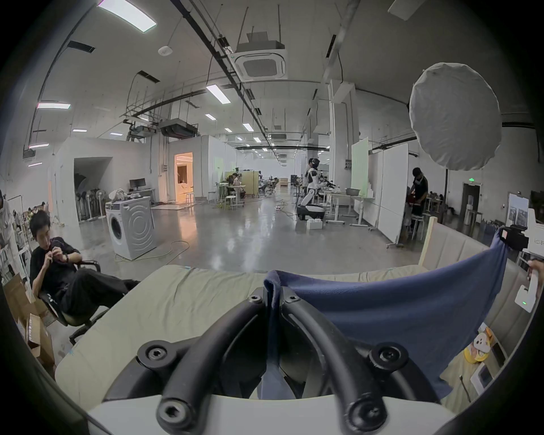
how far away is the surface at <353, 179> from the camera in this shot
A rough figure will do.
157 in

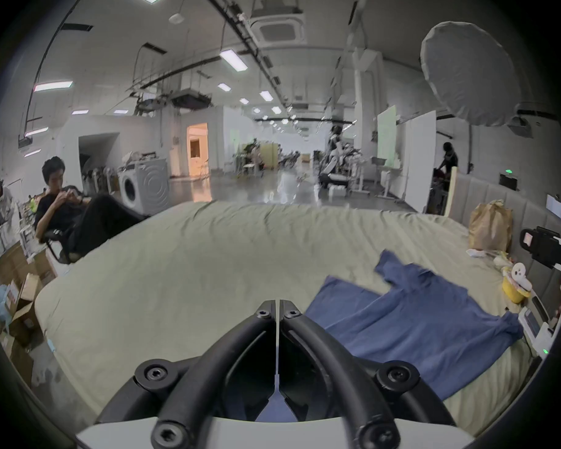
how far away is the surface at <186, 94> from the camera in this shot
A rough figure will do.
178 in

